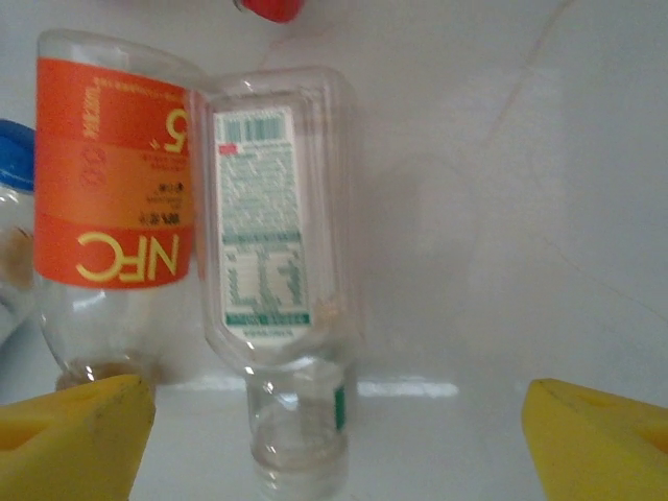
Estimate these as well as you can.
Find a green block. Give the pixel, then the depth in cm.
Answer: no green block in view
